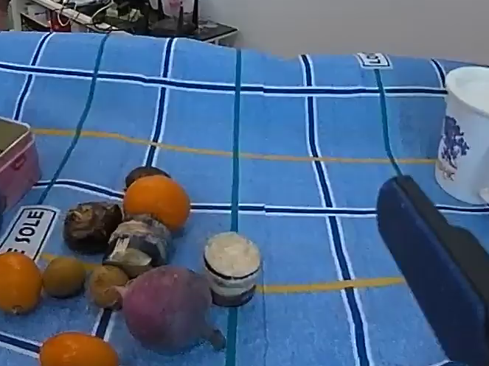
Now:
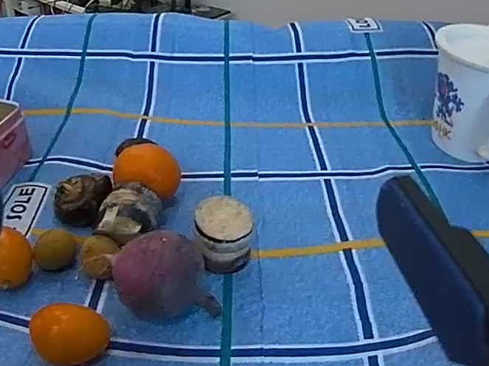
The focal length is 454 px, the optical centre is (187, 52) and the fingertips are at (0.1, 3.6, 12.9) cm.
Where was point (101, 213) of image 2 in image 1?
[111, 243]
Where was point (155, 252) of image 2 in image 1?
[166, 289]
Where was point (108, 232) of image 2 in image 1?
[118, 263]
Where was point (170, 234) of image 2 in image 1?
[181, 270]
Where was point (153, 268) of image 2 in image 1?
[165, 304]
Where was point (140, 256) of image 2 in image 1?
[152, 292]
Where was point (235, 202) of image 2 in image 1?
[244, 239]
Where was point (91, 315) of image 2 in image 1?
[99, 344]
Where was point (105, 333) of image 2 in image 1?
[113, 362]
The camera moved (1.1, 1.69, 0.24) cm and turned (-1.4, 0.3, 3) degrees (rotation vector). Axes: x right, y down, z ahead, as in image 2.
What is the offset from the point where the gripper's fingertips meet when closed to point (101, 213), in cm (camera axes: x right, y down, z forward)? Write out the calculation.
In image 1: (111, 243)
Lens distortion: too large to triangulate
Depth ~ 27.0 cm
Right of the camera ~ -5.4 cm
Down from the camera ~ 10.2 cm
Offset = (right, down, depth) - fingertips = (-5.4, 10.2, 27.0) - (0.1, 3.6, 12.9) = (-5.5, 6.6, 14.1) cm
Between the fingers? no
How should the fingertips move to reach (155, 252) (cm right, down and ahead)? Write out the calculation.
In image 1: (166, 289)
Lens distortion: too large to triangulate
Depth ~ 21.5 cm
Right of the camera ~ -1.6 cm
Down from the camera ~ 10.3 cm
Offset = (right, down, depth) - fingertips = (-1.6, 10.3, 21.5) - (0.1, 3.6, 12.9) = (-1.7, 6.7, 8.6) cm
Between the fingers? no
